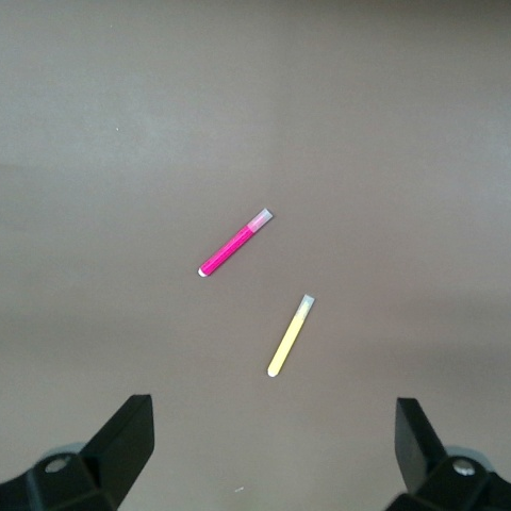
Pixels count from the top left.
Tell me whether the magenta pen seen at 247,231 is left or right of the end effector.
The magenta pen seen at 247,231? left.

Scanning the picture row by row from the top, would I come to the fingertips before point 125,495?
Yes.

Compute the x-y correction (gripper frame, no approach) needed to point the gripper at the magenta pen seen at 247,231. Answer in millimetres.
You'd move 68 mm to the left and 47 mm up.

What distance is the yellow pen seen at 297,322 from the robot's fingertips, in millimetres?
Approximately 440 mm.

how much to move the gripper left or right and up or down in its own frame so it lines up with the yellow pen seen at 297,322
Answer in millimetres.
The in-plane displacement from the gripper axis to the yellow pen seen at 297,322 amounts to 2 mm to the right and 85 mm down.

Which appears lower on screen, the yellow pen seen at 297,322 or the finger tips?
The finger tips are lower in the picture.

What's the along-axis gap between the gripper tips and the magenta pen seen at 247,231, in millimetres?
426 mm or so.

